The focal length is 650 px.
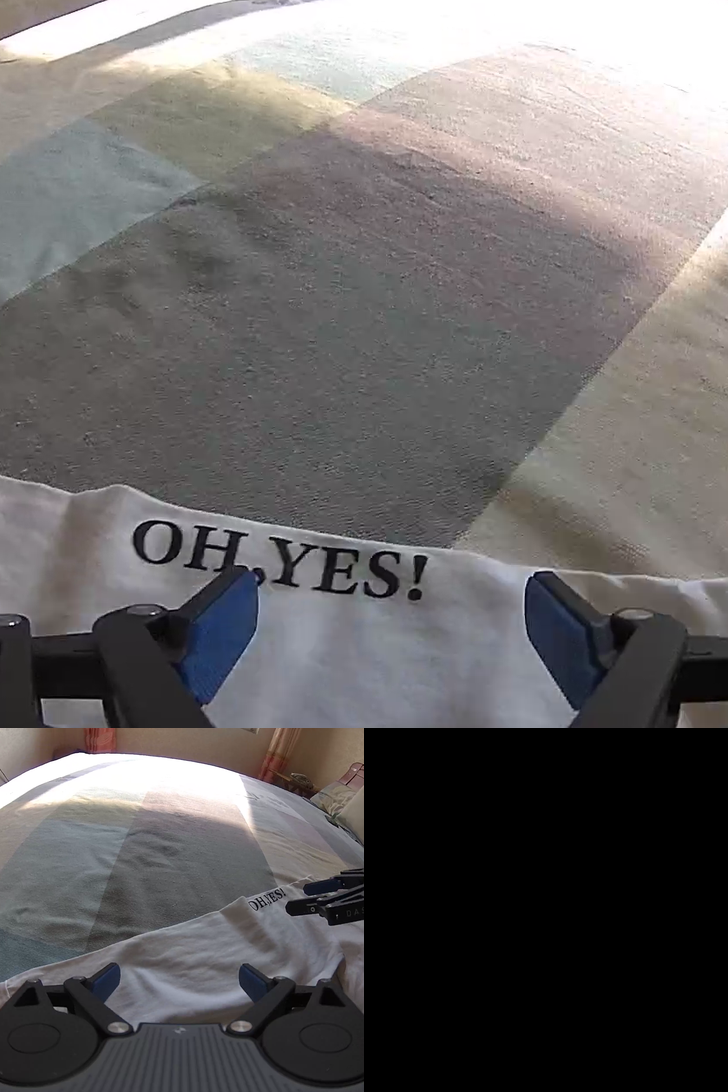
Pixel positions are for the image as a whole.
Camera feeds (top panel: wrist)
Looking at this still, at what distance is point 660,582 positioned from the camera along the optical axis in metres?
0.167

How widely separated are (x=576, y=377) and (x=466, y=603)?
9.8cm

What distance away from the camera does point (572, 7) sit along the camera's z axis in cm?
59.0

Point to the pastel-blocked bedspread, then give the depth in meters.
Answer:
(416, 272), 0.272 meters

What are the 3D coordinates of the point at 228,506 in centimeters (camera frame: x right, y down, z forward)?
(-4.3, 4.4, 19.7)

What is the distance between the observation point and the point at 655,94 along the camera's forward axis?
0.418 m

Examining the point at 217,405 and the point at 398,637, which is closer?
the point at 398,637

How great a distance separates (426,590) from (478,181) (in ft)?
0.725

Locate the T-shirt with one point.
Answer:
(372, 670)

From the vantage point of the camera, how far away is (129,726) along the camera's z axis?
2.34 inches

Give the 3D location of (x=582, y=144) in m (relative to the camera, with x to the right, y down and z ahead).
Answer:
(0.127, -0.133, 0.353)

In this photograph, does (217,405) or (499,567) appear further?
(217,405)

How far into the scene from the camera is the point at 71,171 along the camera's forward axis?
14.29 inches

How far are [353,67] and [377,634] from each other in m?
0.404

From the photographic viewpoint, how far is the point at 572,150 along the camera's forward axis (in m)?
0.346

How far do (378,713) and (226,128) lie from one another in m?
0.344

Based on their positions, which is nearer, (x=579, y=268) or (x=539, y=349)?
(x=539, y=349)

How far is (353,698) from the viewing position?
15.2cm

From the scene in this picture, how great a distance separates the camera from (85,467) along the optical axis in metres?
0.211
